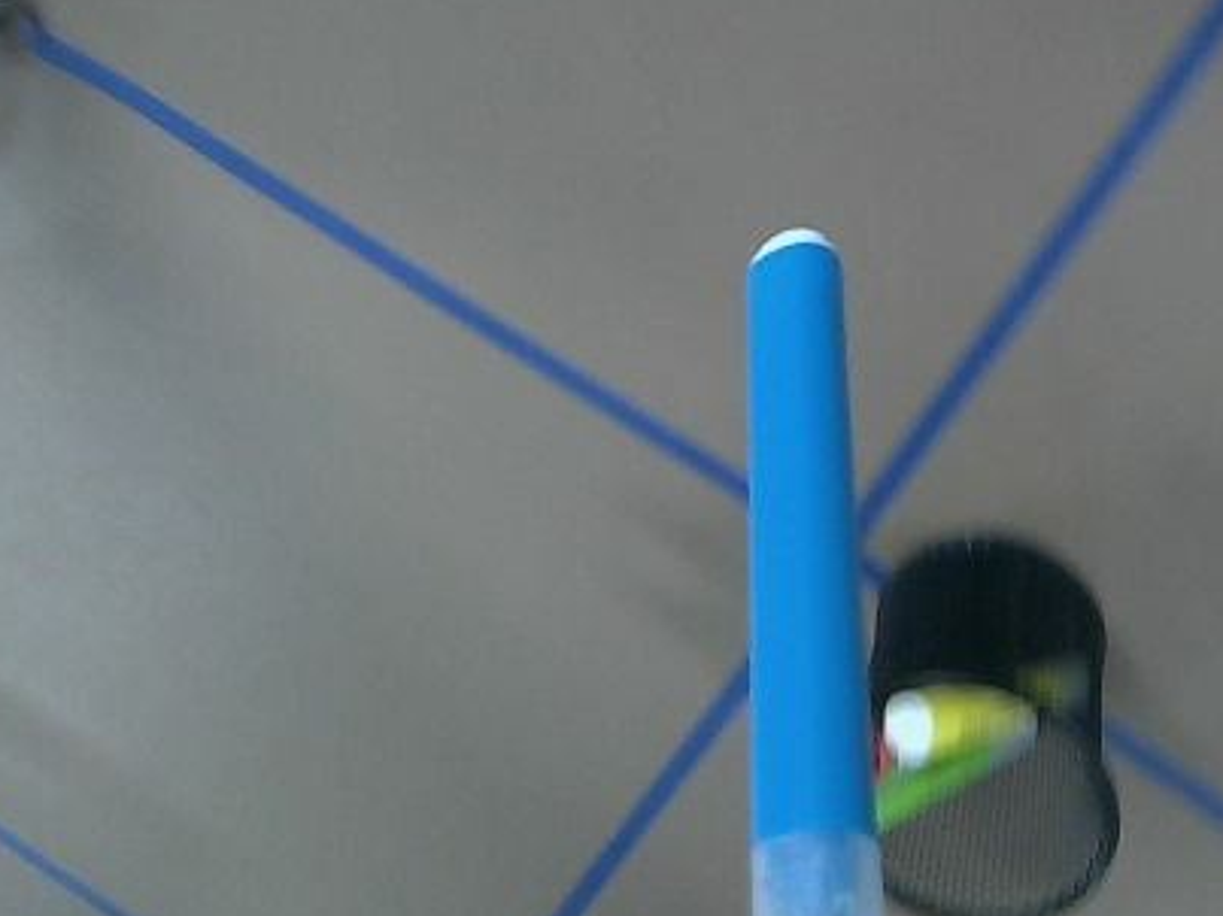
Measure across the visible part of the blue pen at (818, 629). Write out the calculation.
Real size ≈ 1.3 cm
Opposite edges: (750, 630), (860, 629)
Size in pixels = √((860 - 750)² + (630 - 629)²) = 110 px
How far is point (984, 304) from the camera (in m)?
0.470
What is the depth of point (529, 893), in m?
0.614
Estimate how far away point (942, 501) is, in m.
0.499
